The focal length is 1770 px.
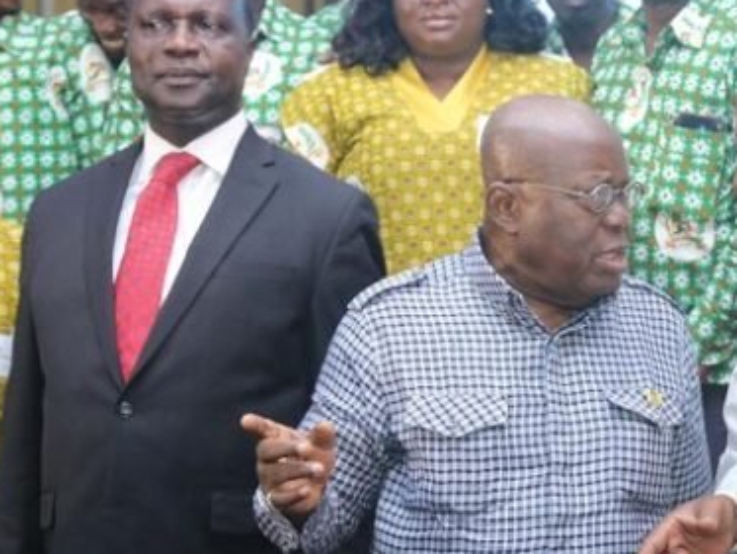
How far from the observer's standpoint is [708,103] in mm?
3973

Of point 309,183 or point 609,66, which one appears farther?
point 609,66

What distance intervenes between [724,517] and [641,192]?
59.4 inches

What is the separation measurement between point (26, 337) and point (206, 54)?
24.2 inches

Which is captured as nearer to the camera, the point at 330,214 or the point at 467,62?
the point at 330,214

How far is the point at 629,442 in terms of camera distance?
2.71m

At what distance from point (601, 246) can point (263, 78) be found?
1894 mm

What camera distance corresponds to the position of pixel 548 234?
8.99 feet

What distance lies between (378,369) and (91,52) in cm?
216

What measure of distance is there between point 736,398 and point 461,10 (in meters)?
1.42

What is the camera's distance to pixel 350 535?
2835 millimetres

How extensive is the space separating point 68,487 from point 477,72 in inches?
57.6

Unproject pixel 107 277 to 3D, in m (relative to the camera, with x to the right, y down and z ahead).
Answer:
(-0.45, 0.00, 3.13)

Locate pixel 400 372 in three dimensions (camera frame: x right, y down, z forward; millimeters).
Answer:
(49, 148, 2725)

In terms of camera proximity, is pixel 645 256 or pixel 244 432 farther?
pixel 645 256

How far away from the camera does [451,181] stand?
3.85 meters

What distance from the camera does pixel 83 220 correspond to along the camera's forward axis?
10.6 feet

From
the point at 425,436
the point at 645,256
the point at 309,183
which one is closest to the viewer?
the point at 425,436

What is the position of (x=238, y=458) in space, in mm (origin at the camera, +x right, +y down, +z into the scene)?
(-221, 308, 3032)

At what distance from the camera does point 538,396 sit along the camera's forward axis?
106 inches

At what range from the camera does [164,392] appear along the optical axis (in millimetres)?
3019

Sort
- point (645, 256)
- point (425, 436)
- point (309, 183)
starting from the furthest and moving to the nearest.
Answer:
point (645, 256), point (309, 183), point (425, 436)

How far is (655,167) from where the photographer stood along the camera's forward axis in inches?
156
